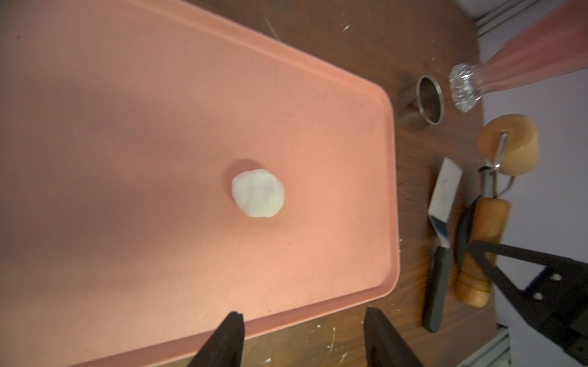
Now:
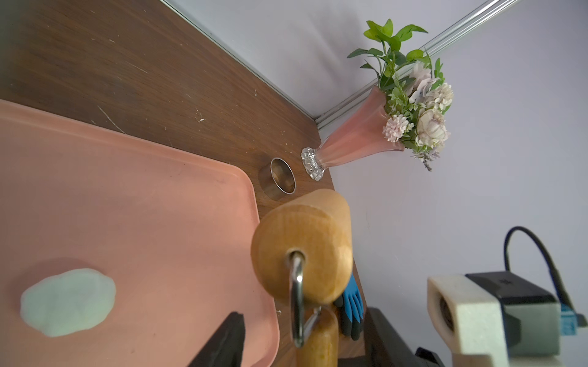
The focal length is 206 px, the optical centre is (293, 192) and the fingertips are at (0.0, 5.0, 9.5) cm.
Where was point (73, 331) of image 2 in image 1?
[260, 216]
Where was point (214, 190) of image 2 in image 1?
[353, 113]
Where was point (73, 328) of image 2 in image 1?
[261, 214]
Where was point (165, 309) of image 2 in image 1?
[312, 218]
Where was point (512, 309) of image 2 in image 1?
out of view
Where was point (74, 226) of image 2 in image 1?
[254, 134]
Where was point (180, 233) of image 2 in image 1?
[324, 154]
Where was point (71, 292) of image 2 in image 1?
[261, 186]
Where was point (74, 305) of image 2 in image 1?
[263, 196]
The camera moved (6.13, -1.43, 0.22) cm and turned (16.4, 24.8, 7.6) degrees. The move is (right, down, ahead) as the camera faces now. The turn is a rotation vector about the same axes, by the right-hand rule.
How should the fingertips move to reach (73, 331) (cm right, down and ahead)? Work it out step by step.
In image 1: (260, 216)
Lens distortion: small
Without the rotation = (260, 216) rotated by (-16.4, -24.8, -7.6) degrees = (155, 305)
Shift in x = 155 - 73 = 82 px
Pixels from centre = 155 - 293 = -138 px
Depth = (focal length · move right - pixels from centre · move ahead) / shift = (206 · 6.13 - (-138) · 0.22) / 82 = (1262.78 - (-30.36)) / 82 = 1293.14 / 82 = 15.8 cm
Right of the camera ≈ -17.1 cm
Down from the camera ≈ 10.1 cm
From the fingertips = (right, down, depth) - fingertips = (-17.1, 10.1, 15.8) - (0.0, 5.0, 9.5) = (-17.1, 5.1, 6.3) cm
Between the fingers? no
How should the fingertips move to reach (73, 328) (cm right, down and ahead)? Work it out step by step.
In image 1: (261, 214)
Lens distortion: small
Without the rotation = (261, 214) rotated by (-16.4, -24.8, -7.6) degrees = (157, 302)
Shift in x = 157 - 73 = 84 px
Pixels from centre = 157 - 293 = -136 px
Depth = (focal length · move right - pixels from centre · move ahead) / shift = (206 · 6.13 - (-136) · 0.22) / 84 = (1262.78 - (-29.92)) / 84 = 1292.7 / 84 = 15.4 cm
Right of the camera ≈ -16.6 cm
Down from the camera ≈ 9.5 cm
From the fingertips = (right, down, depth) - fingertips = (-16.6, 9.5, 15.4) - (0.0, 5.0, 9.5) = (-16.6, 4.5, 5.9) cm
Between the fingers? no
